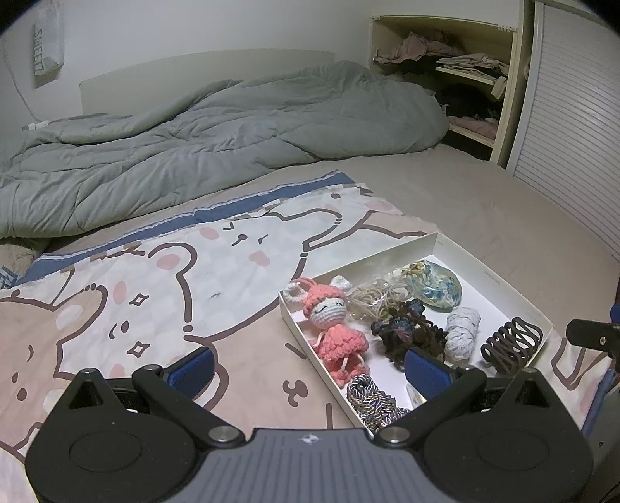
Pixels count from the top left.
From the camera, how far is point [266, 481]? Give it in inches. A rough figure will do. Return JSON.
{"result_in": 2}
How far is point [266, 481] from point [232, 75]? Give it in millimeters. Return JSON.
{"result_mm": 1334}
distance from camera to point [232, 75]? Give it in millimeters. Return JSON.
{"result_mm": 963}
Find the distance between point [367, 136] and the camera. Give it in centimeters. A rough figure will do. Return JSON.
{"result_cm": 89}
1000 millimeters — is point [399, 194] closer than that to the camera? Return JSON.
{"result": true}
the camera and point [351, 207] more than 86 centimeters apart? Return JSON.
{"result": false}
